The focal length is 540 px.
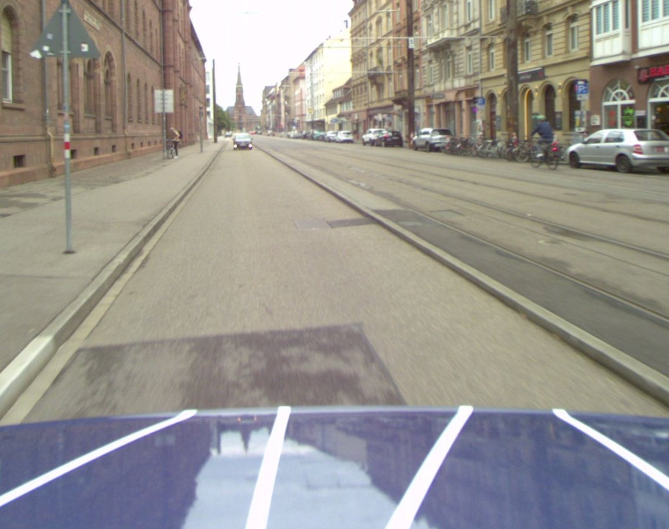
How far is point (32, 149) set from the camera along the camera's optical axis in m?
15.1

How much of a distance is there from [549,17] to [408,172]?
1623 cm

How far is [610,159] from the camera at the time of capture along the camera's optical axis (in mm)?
18263

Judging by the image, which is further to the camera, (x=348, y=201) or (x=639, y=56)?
(x=639, y=56)

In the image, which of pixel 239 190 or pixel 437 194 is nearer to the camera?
pixel 437 194

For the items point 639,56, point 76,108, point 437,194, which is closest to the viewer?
point 437,194

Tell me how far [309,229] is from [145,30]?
32981 mm

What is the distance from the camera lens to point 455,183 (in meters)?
15.3

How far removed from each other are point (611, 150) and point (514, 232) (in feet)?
39.6

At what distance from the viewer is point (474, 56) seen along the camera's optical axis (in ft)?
122

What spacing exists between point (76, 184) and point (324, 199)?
318 inches

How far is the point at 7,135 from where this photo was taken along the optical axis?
13.6 metres

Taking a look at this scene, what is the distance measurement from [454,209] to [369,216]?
1823 millimetres

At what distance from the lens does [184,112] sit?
5210 cm

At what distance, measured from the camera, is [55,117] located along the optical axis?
56.2 feet

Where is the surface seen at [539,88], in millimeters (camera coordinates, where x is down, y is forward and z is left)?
(-9956, 30131, -11476)

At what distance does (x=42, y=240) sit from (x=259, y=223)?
3700 mm

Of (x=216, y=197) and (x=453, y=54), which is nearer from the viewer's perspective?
(x=216, y=197)

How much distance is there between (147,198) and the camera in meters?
12.8

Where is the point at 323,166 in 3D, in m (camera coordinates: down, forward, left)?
(-4.16, 22.47, 0.55)

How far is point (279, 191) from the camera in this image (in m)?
14.6

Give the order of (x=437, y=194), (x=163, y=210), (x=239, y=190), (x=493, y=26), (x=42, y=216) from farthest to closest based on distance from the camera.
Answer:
(x=493, y=26) → (x=239, y=190) → (x=437, y=194) → (x=163, y=210) → (x=42, y=216)

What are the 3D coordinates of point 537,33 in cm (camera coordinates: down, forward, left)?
(-1298, 2938, -1142)
